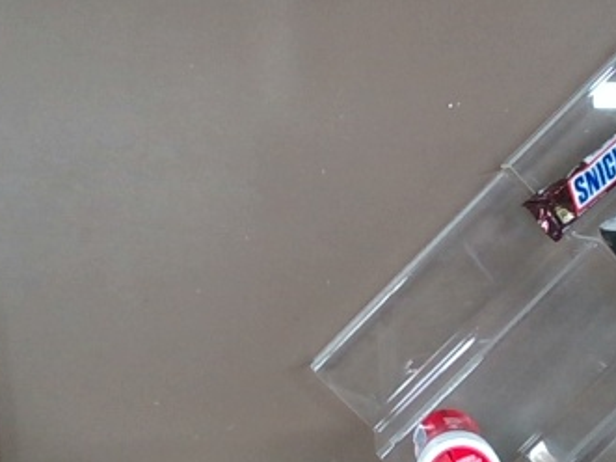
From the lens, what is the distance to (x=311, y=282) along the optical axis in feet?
2.038

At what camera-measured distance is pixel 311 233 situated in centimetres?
62.1

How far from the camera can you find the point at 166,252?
62.8 cm

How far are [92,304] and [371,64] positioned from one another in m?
0.307

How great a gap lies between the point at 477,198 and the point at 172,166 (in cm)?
25.4

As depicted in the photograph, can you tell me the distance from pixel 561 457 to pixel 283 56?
0.392 meters

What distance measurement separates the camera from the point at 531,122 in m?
0.608

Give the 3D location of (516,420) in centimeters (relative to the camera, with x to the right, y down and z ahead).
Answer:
(17.4, 15.8, 59.6)

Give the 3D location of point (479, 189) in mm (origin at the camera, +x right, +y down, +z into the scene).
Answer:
(143, -35, 612)

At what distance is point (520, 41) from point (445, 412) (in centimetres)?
32.0

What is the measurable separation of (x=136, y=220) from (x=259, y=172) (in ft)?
0.360

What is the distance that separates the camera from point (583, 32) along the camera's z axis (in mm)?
606

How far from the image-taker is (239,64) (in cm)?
62.3

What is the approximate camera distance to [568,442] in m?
0.578

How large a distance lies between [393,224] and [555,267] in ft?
0.461

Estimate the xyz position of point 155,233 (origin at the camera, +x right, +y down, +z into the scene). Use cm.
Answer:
(-12.6, 0.3, 62.8)

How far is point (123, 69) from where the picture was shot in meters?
0.630

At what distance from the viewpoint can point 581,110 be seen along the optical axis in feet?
1.975
